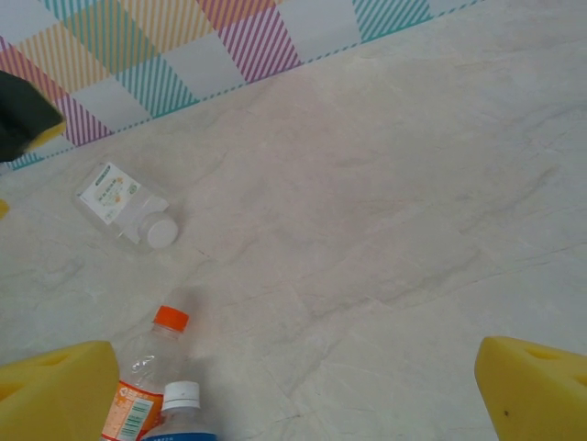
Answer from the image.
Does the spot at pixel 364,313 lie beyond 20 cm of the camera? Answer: Yes
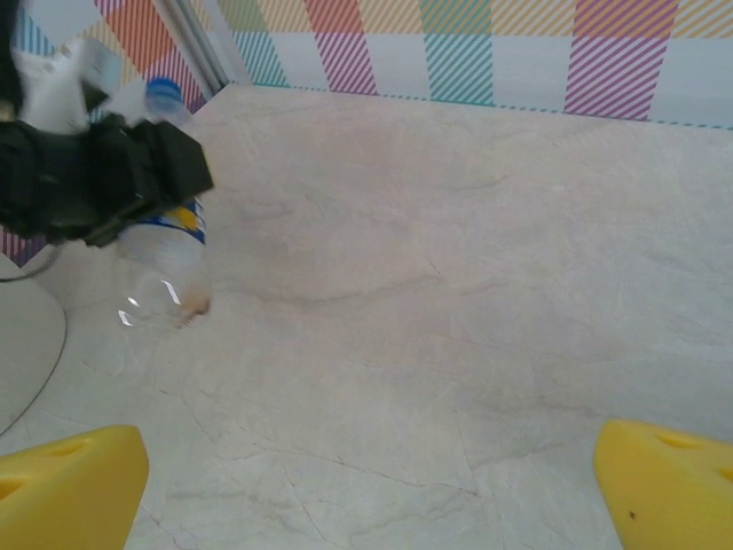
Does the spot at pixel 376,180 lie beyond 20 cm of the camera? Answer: Yes
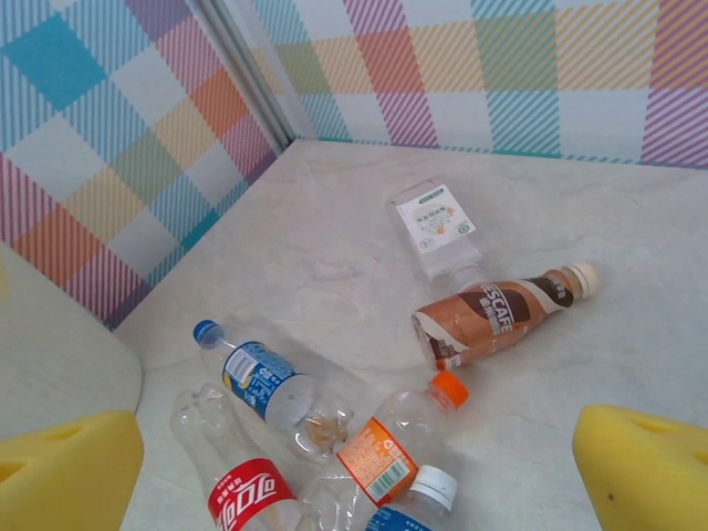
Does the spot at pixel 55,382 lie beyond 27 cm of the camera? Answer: Yes
